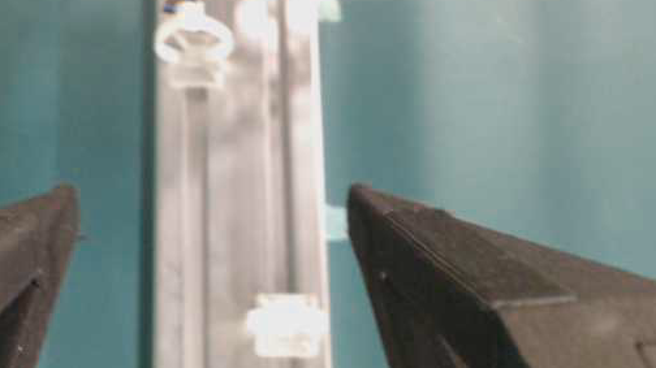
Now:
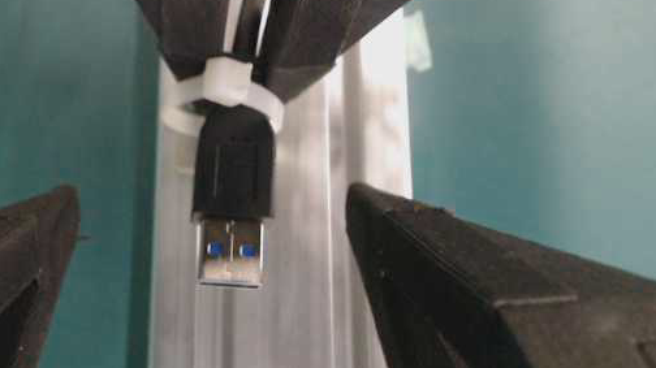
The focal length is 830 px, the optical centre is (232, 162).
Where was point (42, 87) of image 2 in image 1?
[78, 42]
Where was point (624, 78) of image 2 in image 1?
[467, 27]
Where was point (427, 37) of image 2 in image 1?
[337, 2]
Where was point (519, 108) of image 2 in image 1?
[397, 48]
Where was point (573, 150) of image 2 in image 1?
[432, 74]
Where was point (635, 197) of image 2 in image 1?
[472, 103]
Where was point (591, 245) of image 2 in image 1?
[442, 135]
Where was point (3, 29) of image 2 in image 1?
[49, 3]
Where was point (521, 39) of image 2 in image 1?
[399, 3]
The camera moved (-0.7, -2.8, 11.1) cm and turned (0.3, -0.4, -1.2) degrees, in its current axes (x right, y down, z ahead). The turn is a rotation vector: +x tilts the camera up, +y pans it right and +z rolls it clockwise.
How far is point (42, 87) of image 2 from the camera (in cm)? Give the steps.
Same point in image 1: (78, 42)
Lens distortion: small
Without the rotation = (78, 42) rotated by (-0.3, 0.4, 1.2) degrees = (87, 43)
Parallax in x = 87 - 42 = 45 px
Pixels from centre = 87 - 232 = -145 px
Depth = (focal length * move right - pixels from centre * move ahead) / parallax = (830 * (-0.7) - (-145) * 11.1) / 45 = (-581 - (-1609.5)) / 45 = 1028.5 / 45 = 22.9 cm
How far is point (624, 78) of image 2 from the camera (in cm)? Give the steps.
Same point in image 1: (467, 27)
Lens distortion: small
Without the rotation = (467, 27) rotated by (-0.3, 0.4, 1.2) degrees = (476, 36)
Parallax in x = 476 - 624 = -148 px
Pixels from centre = 476 - 232 = 244 px
Depth = (focal length * move right - pixels from centre * move ahead) / parallax = (830 * (-0.7) - 244 * 11.1) / (-148) = (-581 - 2708.4) / (-148) = -3289.4 / (-148) = 22.2 cm
